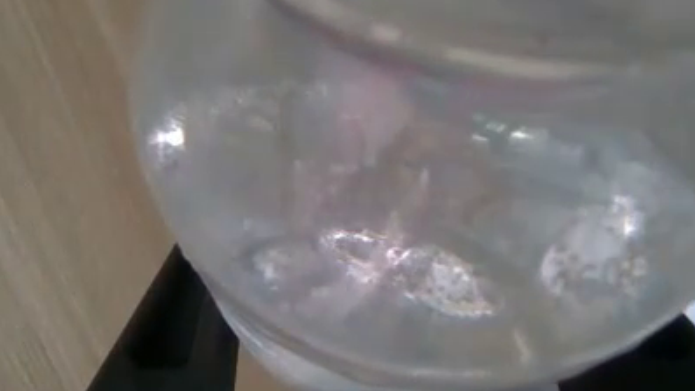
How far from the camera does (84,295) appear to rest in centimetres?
37.0

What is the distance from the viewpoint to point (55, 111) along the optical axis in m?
0.386

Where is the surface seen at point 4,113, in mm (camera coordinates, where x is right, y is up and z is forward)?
(-219, 53, 361)

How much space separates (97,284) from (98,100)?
0.133 meters

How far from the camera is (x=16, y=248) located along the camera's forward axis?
347 mm

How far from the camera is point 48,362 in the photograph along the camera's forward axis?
343 millimetres

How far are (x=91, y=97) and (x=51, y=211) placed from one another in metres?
0.091

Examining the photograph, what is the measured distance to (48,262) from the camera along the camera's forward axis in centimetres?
35.8

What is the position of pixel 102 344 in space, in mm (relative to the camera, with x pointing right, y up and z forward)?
(-162, -98, 369)

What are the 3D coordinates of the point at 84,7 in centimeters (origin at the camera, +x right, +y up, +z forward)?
(-19.3, 13.8, 42.2)

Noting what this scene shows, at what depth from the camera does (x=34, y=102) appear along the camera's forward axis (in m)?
0.377

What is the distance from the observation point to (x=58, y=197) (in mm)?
373

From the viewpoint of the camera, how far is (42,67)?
388mm

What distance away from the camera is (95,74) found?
1.361ft
